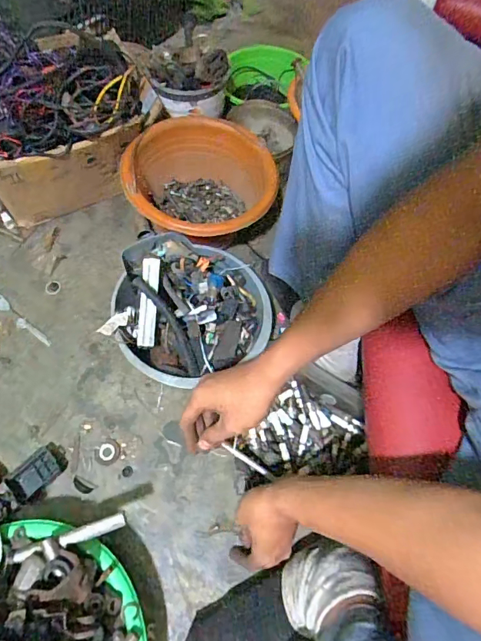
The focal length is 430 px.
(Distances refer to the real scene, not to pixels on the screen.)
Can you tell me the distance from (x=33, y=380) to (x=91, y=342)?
107 mm

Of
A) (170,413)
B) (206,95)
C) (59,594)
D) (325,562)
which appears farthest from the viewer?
(206,95)

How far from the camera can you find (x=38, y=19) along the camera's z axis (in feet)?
2.601

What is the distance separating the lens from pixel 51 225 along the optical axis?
30.52 inches

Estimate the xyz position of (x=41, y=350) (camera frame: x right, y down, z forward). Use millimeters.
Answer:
(-331, 47, 691)

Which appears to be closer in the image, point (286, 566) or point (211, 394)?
point (211, 394)

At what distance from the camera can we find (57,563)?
0.477m

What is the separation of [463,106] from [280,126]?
0.490 meters

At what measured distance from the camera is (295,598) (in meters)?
0.536

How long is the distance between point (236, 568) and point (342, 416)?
255mm

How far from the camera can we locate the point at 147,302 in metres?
0.589

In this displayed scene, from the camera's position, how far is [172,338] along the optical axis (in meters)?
0.622

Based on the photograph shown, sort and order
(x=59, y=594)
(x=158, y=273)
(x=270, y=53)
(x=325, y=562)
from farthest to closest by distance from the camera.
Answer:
1. (x=270, y=53)
2. (x=158, y=273)
3. (x=325, y=562)
4. (x=59, y=594)

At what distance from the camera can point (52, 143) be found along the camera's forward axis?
606 mm

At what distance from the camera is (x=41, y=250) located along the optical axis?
760 millimetres

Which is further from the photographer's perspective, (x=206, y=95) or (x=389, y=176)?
(x=206, y=95)

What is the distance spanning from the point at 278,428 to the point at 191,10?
119.6 centimetres

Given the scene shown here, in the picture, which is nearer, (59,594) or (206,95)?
(59,594)

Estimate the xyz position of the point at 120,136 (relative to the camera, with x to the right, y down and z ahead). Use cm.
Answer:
(-19.9, -30.6, 66.3)

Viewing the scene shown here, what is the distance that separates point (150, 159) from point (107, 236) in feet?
0.546

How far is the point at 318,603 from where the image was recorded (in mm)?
510

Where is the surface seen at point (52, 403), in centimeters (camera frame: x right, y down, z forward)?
(-29.4, 12.6, 65.8)

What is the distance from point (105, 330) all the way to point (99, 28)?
673mm
